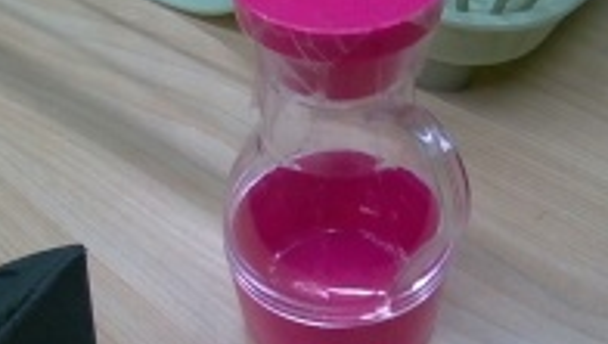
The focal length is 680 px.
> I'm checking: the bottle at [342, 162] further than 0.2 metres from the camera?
No.
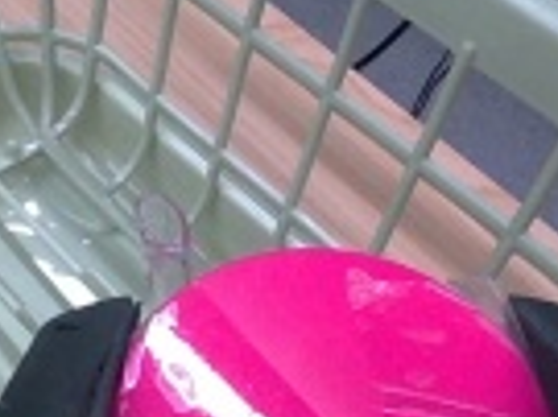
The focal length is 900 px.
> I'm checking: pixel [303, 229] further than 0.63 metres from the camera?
No.
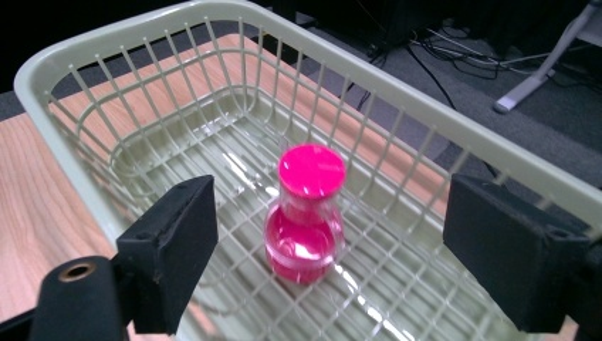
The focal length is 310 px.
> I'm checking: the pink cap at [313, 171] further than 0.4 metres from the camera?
No.
